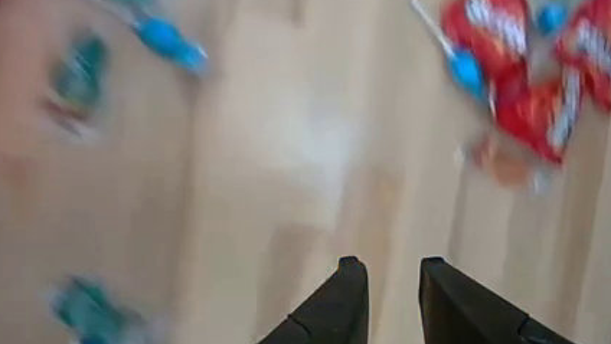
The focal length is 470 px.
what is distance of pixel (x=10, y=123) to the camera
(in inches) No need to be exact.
about 11 inches
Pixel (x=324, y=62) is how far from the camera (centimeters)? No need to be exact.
about 31 centimeters
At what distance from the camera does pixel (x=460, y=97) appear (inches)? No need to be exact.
about 13 inches
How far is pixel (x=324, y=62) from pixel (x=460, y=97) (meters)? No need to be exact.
about 0.10 meters
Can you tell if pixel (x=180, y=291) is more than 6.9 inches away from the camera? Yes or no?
yes
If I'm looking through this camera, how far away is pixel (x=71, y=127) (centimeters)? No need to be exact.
about 29 centimeters
